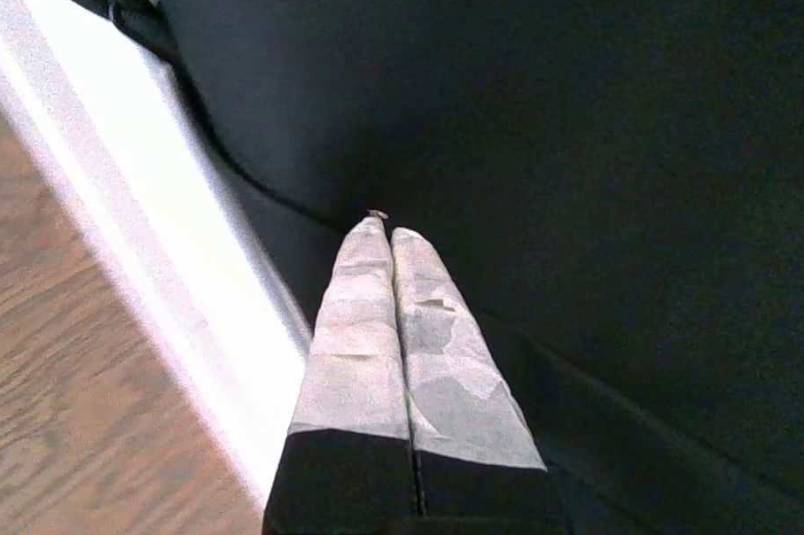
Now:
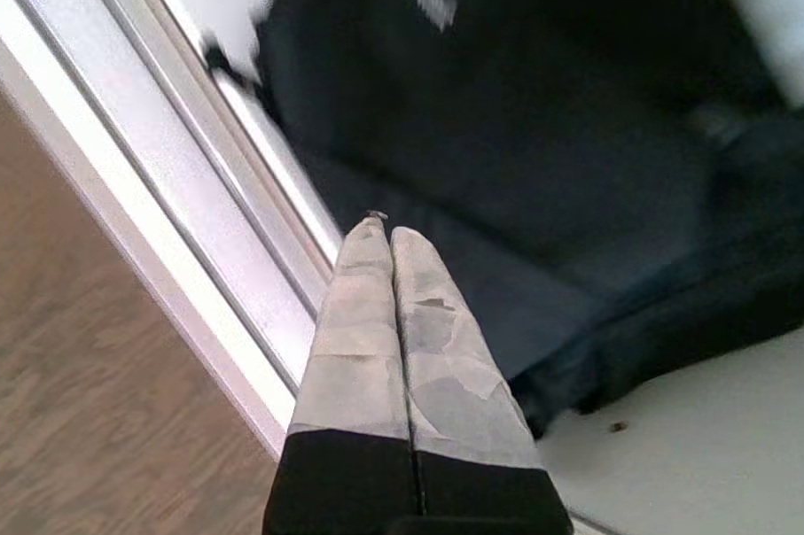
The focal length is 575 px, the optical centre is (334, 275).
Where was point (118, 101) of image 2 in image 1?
out of view
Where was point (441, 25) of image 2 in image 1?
out of view
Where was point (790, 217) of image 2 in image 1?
out of view
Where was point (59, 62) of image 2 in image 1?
out of view
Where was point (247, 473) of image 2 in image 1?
out of view
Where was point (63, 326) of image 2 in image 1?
out of view
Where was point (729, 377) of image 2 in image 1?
out of view
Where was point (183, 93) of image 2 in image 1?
out of view
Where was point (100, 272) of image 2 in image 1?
out of view
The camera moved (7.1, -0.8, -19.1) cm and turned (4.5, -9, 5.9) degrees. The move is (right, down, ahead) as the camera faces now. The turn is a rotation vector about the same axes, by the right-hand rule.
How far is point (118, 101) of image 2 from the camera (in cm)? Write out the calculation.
Match in image 1: out of view, so can't triangulate
Depth by eye ≈ 34.6 cm
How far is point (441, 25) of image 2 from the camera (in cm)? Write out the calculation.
Match in image 1: out of view, so can't triangulate
Depth by eye ≈ 35.5 cm
